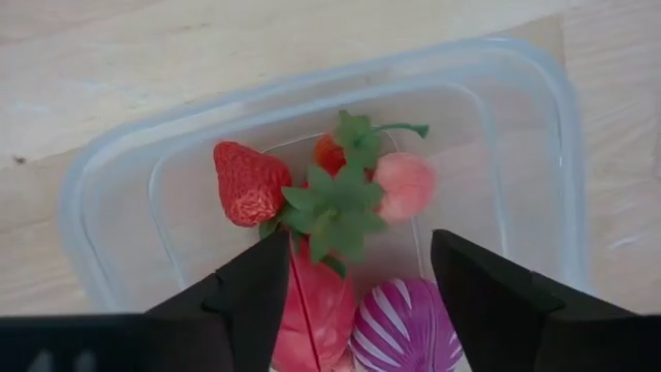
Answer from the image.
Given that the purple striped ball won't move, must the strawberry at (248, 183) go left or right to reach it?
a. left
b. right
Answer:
b.
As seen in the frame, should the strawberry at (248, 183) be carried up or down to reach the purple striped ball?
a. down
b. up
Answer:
a.
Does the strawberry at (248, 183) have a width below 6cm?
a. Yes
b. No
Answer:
a.
